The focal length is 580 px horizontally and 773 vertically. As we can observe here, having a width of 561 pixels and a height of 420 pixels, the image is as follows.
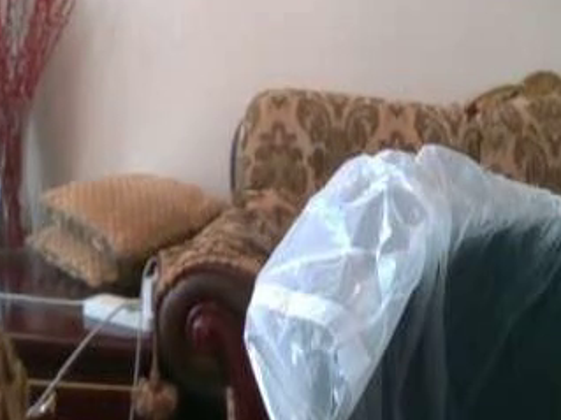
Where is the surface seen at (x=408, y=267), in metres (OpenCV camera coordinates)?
(0.044, 0.015, 0.199)

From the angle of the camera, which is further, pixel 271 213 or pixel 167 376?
pixel 271 213

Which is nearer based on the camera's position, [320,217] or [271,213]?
[320,217]

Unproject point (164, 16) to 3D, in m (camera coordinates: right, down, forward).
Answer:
(-0.415, -0.512, 2.071)

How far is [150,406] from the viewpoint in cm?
124.3

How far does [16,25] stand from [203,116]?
66.8 cm

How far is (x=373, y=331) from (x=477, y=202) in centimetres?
7.8

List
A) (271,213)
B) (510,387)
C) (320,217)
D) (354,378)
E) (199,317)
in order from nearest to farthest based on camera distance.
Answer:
(354,378), (320,217), (510,387), (199,317), (271,213)

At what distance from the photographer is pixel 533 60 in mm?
2063

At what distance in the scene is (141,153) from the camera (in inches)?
83.08

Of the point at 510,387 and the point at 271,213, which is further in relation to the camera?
the point at 271,213

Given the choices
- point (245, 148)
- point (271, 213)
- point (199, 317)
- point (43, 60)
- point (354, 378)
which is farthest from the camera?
point (43, 60)

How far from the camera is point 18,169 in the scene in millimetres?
1954

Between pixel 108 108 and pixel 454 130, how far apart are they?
1211 mm

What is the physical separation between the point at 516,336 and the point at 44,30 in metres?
2.043

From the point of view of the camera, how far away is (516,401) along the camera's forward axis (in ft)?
0.803

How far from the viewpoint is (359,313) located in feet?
0.616

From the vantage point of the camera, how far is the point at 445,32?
206.1cm

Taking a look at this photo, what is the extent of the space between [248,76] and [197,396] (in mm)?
1063

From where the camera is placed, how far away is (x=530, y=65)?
81.28 inches

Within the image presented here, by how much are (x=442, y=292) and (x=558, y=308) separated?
0.064m

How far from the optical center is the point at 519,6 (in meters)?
2.050

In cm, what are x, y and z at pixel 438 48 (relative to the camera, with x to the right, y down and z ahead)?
(55.8, -42.7, 206.6)
